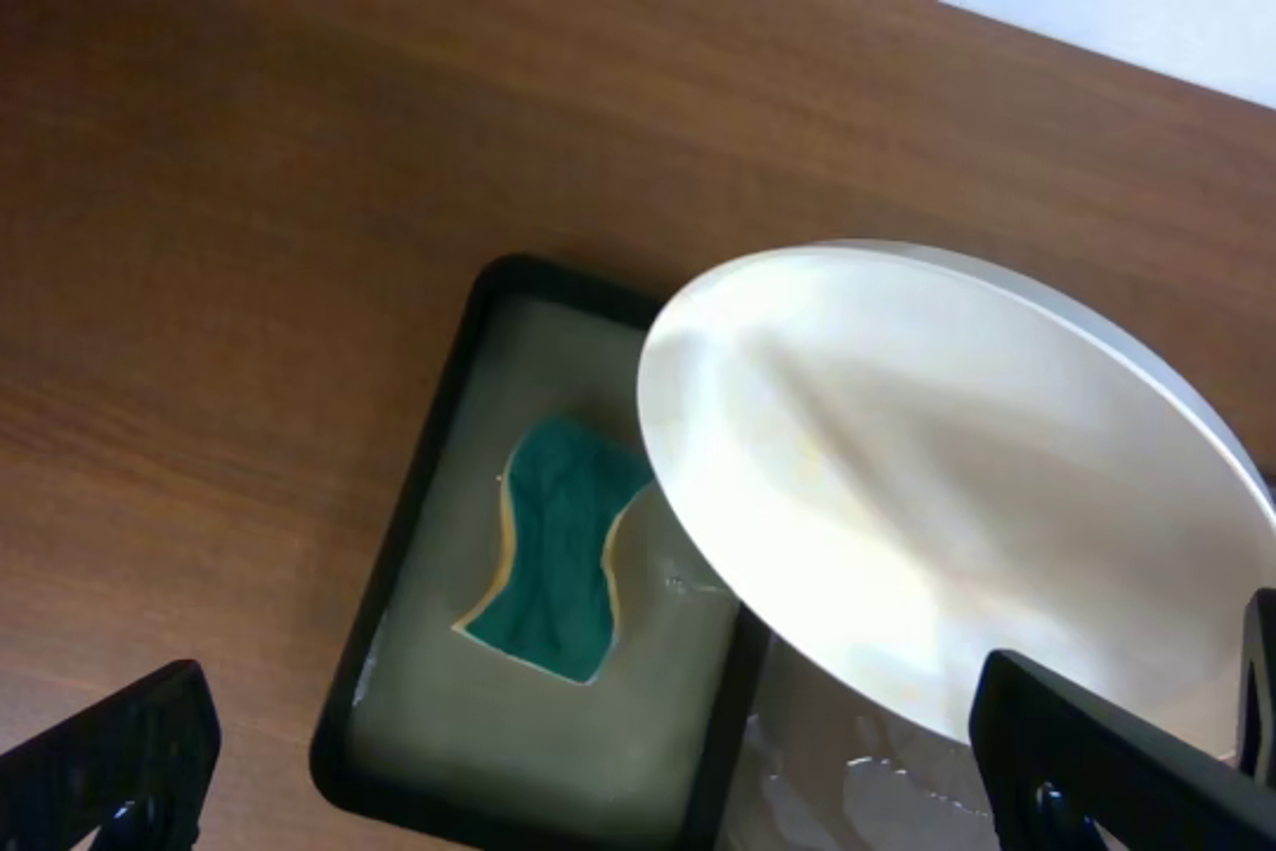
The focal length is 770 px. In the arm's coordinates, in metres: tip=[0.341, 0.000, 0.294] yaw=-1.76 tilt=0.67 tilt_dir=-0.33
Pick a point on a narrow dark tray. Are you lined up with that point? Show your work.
Narrow dark tray: pixel (516, 275)
Where the gripper would land if it went straight down: (533, 615)
Gap right in the image ~ -0.013 m
Gap up in the image ~ 0.175 m
Image right, in the arm's axes = (cos(yaw), sin(yaw)) = (cos(-1.76), sin(-1.76)) = (-0.188, -0.982)
Image up, in the arm's axes = (-sin(yaw), cos(yaw)) = (0.982, -0.188)
Move = gap right * image right + gap up * image up = -0.013 * (-0.188, -0.982) + 0.175 * (0.982, -0.188) = (0.174, -0.020) m
New position = tip + move = (0.341, 0.000) + (0.174, -0.020) = (0.515, -0.020) m
Length of the move = sqrt(0.174**2 + (-0.020)**2) = 0.175 m
Lined up (within 0.02 m)? 0.175 >= 0.02, so no
